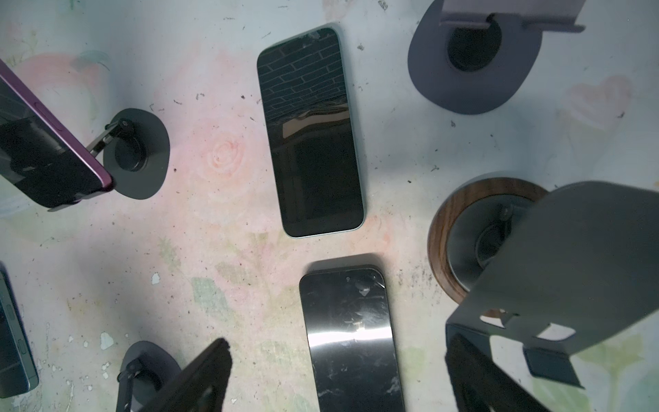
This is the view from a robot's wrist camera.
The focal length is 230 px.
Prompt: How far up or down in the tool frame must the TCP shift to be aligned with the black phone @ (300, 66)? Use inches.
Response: Up 4 in.

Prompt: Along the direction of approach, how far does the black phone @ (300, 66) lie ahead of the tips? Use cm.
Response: 15 cm.

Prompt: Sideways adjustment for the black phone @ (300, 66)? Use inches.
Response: Left 1 in.

